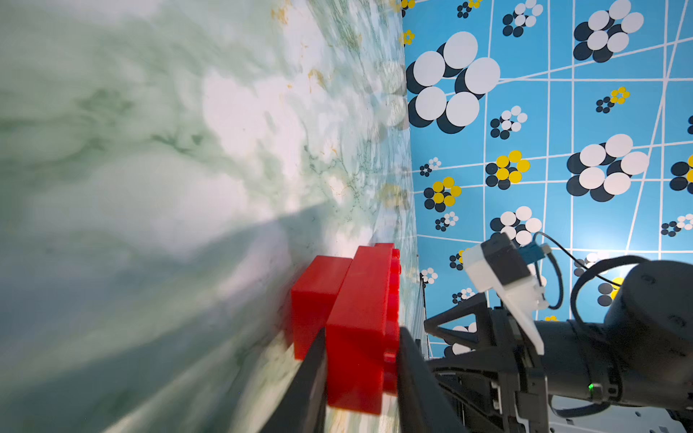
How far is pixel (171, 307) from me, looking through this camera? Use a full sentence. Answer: Looking through the camera, pixel (171, 307) is about 0.062 m away.
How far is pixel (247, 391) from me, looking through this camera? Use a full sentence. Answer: Looking through the camera, pixel (247, 391) is about 0.084 m away.
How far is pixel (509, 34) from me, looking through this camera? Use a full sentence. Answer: Looking through the camera, pixel (509, 34) is about 0.560 m away.
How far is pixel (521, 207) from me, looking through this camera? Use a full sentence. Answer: Looking through the camera, pixel (521, 207) is about 0.611 m away.
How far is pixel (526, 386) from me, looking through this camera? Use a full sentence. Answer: Looking through the camera, pixel (526, 386) is about 0.195 m away.
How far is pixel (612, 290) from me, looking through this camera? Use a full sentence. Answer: Looking through the camera, pixel (612, 290) is about 0.586 m away.
